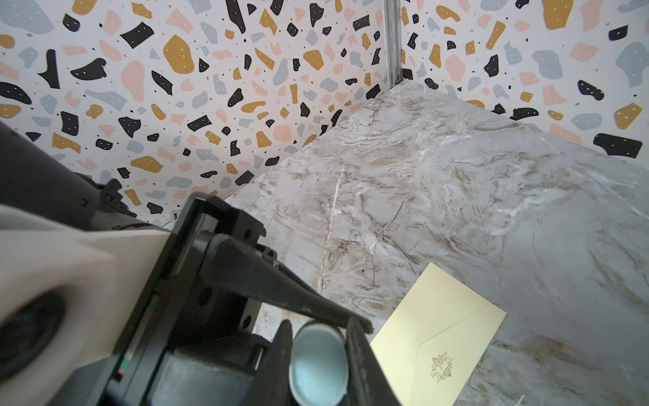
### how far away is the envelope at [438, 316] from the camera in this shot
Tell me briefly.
13.0 inches from the camera.

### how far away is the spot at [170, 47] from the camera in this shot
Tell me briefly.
18.8 inches from the camera.

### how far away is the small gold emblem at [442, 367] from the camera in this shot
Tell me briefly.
11.7 inches from the camera.

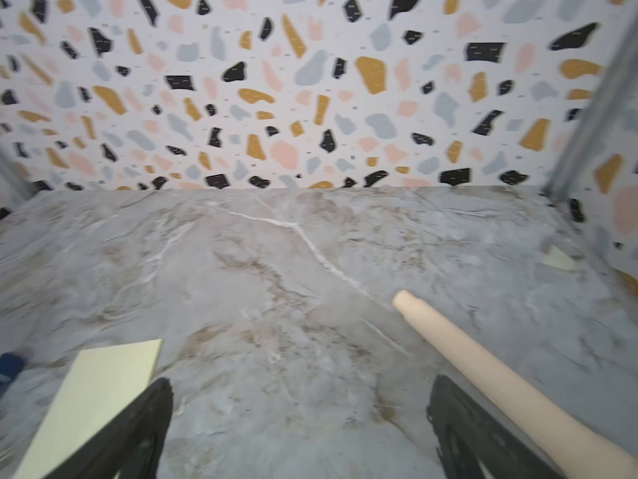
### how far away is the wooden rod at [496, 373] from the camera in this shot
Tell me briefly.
10.2 inches from the camera.

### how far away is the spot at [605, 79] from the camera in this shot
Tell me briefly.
16.1 inches from the camera.

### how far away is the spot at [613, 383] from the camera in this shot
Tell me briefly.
10.9 inches from the camera.

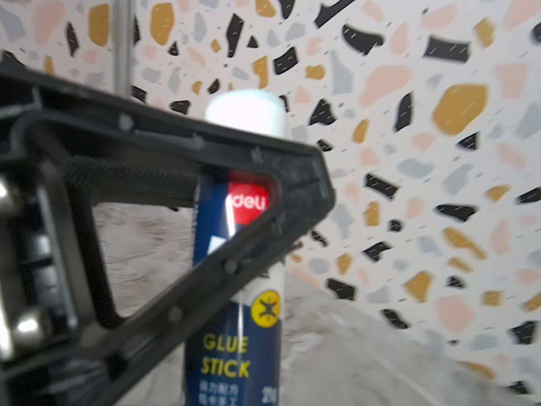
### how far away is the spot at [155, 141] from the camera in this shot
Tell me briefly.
2.8 inches from the camera.

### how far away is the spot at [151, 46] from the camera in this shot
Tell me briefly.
27.3 inches from the camera.

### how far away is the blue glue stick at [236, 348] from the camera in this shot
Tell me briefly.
3.1 inches from the camera.

